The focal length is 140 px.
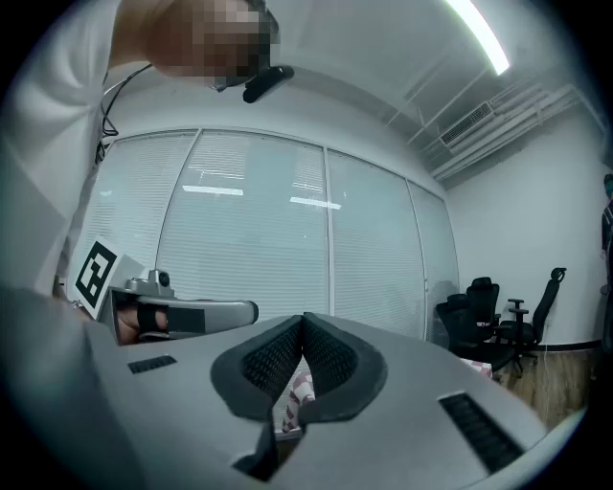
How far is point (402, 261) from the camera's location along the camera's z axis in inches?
42.64

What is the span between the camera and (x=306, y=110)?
44.90 inches

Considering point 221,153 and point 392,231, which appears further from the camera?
point 392,231

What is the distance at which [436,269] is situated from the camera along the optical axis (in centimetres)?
123.3

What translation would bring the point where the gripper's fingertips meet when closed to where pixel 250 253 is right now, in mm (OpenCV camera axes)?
(-299, 13, 653)

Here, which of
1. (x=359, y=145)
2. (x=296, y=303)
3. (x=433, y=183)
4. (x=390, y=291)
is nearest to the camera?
(x=296, y=303)

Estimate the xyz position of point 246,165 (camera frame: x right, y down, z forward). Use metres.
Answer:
(-0.394, -0.503, 0.849)

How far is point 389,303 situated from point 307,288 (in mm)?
667

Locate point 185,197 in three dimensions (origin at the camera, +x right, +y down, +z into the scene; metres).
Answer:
(-0.710, -0.256, 0.682)

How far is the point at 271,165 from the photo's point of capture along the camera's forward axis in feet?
2.97

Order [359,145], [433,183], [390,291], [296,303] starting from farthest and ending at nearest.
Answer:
[433,183] → [359,145] → [390,291] → [296,303]

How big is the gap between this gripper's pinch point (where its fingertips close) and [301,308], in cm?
74.9

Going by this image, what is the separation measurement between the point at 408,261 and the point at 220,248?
142.2 centimetres

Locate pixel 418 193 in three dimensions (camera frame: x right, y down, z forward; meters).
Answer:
(1.325, -0.562, 1.416)

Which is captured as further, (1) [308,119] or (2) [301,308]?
(1) [308,119]

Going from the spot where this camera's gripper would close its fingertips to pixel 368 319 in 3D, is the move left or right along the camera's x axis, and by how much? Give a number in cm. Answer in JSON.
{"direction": "right", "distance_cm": 43.3}

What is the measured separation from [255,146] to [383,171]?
120.5cm

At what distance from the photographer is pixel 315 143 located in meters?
1.06

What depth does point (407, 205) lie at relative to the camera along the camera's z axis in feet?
4.19

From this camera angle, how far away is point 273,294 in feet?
2.46

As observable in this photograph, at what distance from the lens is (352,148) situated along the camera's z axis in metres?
1.17

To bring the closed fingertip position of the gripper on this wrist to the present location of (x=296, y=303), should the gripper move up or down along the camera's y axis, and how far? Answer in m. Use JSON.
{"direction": "down", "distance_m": 0.302}

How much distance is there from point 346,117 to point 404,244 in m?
1.51

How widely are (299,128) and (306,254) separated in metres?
1.06

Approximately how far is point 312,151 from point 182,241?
1090 millimetres

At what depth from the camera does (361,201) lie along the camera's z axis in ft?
3.53
